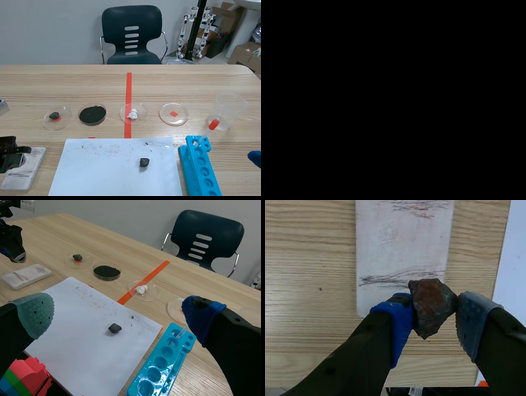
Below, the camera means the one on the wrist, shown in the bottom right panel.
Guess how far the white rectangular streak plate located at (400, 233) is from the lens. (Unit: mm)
155
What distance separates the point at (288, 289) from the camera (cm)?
18.4
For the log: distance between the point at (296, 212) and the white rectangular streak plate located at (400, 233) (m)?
0.073
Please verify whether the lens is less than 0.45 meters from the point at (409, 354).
yes
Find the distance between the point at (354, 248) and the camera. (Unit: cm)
17.3
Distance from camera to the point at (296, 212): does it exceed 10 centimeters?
yes
